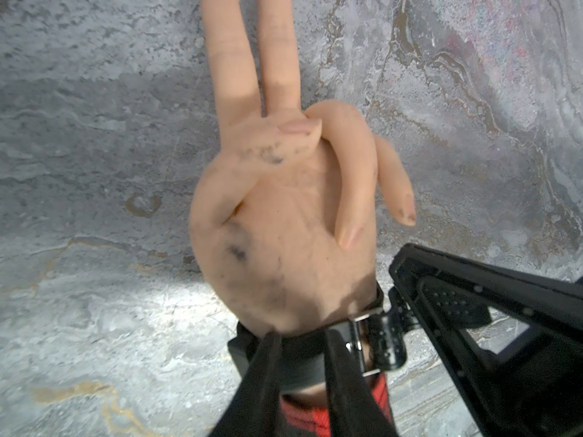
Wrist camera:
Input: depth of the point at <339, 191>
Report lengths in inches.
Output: 3.9 in
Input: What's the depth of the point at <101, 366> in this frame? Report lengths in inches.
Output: 5.0 in
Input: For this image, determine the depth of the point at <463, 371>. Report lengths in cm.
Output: 10.2 cm
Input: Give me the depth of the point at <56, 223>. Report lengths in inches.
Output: 4.4 in
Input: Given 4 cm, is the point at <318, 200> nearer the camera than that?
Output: no
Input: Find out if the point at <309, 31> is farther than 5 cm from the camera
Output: yes
